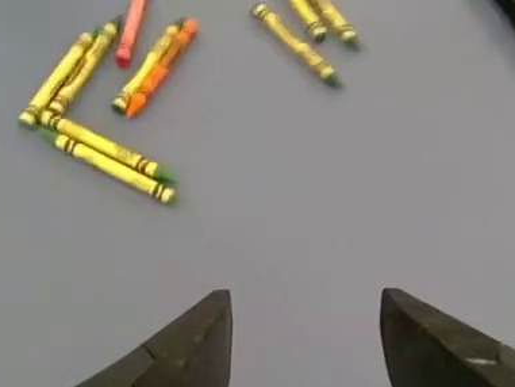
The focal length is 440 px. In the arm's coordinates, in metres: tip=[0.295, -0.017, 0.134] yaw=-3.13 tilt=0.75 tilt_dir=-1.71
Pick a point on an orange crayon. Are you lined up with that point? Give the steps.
Orange crayon: pixel (156, 76)
Going straight down, the gripper lands at: (249, 373)
Gap right in the image ≈ -0.067 m
Gap up in the image ≈ 0.186 m
Image right, in the arm's axes = (cos(yaw), sin(yaw)) = (cos(-3.13), sin(-3.13)) = (-1.000, -0.012)
Image up, in the arm's axes = (-sin(yaw), cos(yaw)) = (0.012, -1.000)
Move = gap right · image right + gap up · image up = -0.067 · (-1.000, -0.012) + 0.186 · (0.012, -1.000) = (0.069, -0.185) m
New position = tip + move = (0.295, -0.017) + (0.069, -0.185) = (0.364, -0.202) m
Length of the move = √(0.069² + (-0.185)²) = 0.197 m
Lined up (within 0.02 m)? 0.197 ≥ 0.02, so no
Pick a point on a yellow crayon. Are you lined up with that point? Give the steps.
Yellow crayon: pixel (69, 61)
Going straight down, the gripper lands at: (249, 373)
Gap right in the image ≈ -0.122 m
Gap up in the image ≈ 0.188 m
Image right, in the arm's axes = (cos(yaw), sin(yaw)) = (cos(-3.13), sin(-3.13)) = (-1.000, -0.012)
Image up, in the arm's axes = (-sin(yaw), cos(yaw)) = (0.012, -1.000)
Move = gap right · image right + gap up · image up = -0.122 · (-1.000, -0.012) + 0.188 · (0.012, -1.000) = (0.124, -0.187) m
New position = tip + move = (0.295, -0.017) + (0.124, -0.187) = (0.419, -0.204) m
Length of the move = √(0.124² + (-0.187)²) = 0.224 m
Lined up (within 0.02 m)? 0.224 ≥ 0.02, so no
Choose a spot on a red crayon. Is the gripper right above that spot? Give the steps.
Red crayon: pixel (133, 31)
Going straight down, the gripper lands at: (249, 373)
Gap right in the image ≈ -0.085 m
Gap up in the image ≈ 0.221 m
Image right, in the arm's axes = (cos(yaw), sin(yaw)) = (cos(-3.13), sin(-3.13)) = (-1.000, -0.012)
Image up, in the arm's axes = (-sin(yaw), cos(yaw)) = (0.012, -1.000)
Move = gap right · image right + gap up · image up = -0.085 · (-1.000, -0.012) + 0.221 · (0.012, -1.000) = (0.088, -0.220) m
New position = tip + move = (0.295, -0.017) + (0.088, -0.220) = (0.383, -0.237) m
Length of the move = √(0.088² + (-0.220)²) = 0.237 m
Lined up (within 0.02 m)? 0.237 ≥ 0.02, so no
